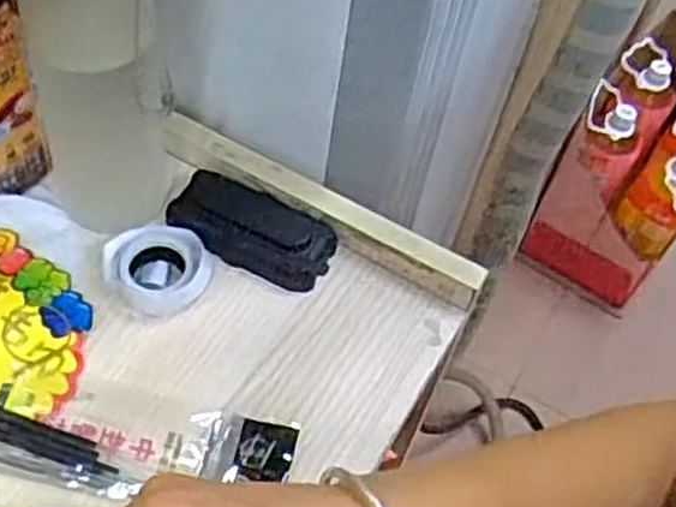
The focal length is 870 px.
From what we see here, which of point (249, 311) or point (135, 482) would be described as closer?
point (135, 482)

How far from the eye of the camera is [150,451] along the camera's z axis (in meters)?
0.48

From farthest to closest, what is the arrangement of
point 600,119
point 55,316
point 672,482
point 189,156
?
point 600,119 > point 189,156 > point 55,316 > point 672,482

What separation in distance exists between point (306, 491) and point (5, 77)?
1.016 feet

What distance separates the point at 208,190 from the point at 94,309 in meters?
0.11

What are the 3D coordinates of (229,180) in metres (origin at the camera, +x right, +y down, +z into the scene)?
(-0.074, -0.049, 0.584)

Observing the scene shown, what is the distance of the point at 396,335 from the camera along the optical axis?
54.1 cm

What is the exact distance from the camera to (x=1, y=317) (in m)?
0.51

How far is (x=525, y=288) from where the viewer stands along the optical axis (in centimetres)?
134.1

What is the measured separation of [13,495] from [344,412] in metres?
0.19

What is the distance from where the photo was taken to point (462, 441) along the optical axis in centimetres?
122.8

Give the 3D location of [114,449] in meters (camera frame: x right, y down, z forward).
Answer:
(-0.125, 0.109, 0.476)

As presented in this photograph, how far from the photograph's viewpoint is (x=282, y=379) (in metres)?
0.52

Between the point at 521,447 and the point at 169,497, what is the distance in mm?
165

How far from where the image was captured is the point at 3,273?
1.719ft

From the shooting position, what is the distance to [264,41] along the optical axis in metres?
0.58

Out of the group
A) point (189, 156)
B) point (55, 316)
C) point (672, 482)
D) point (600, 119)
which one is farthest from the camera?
point (600, 119)

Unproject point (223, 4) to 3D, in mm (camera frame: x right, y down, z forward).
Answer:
(-75, -162, 557)

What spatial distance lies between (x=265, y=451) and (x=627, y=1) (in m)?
0.45

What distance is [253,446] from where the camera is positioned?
0.49 m

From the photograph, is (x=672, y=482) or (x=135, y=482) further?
(x=135, y=482)

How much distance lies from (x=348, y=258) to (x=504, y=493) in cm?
24.5
